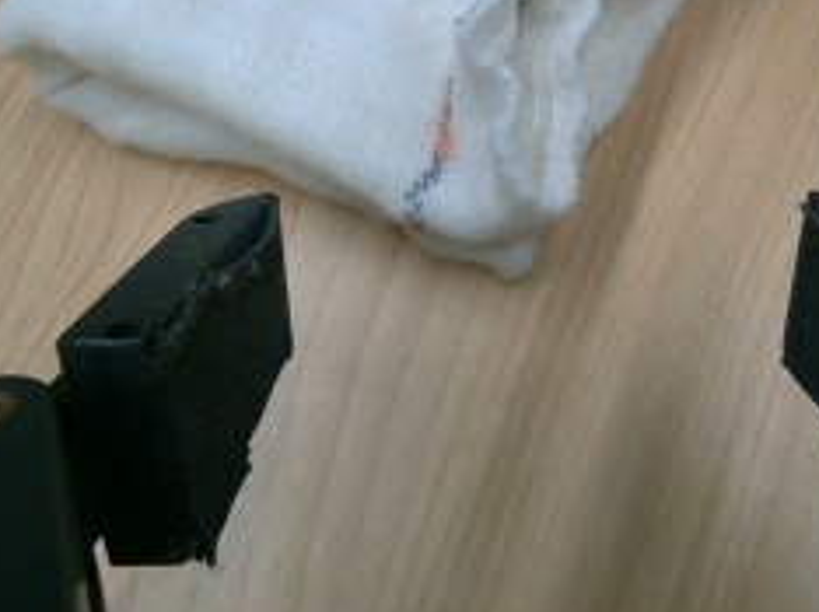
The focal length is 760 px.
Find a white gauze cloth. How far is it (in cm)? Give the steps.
Pixel: (362, 19)
Edges: (22, 59), (642, 59)
Size in the image = 642 - 22 = 620 px
True size ~ 13.3 cm
Distance from the camera = focal length * true size / size in the image = 760 * 13.3 / 620 = 16.3 cm
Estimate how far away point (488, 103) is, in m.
0.140
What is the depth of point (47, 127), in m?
0.182
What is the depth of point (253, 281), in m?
0.093
